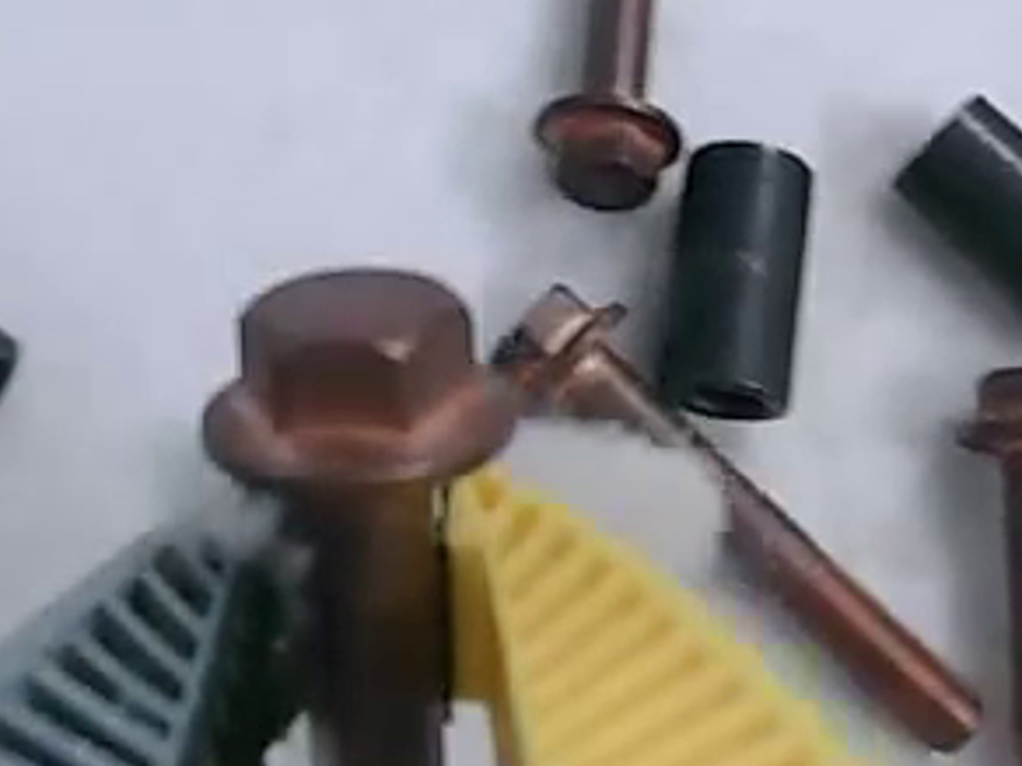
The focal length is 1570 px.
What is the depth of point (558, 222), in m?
0.230
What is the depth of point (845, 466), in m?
0.219
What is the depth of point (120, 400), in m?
0.216
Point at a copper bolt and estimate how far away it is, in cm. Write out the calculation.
Location: (561, 362)
Opposite edges: (532, 307), (965, 740)
Apparent size = √((965 - 532)² + (740 - 307)²) = 612 px
True size ≈ 7.7 cm
Distance = focal length · true size / apparent size = 1570 · 7.7 / 612 = 19.8 cm
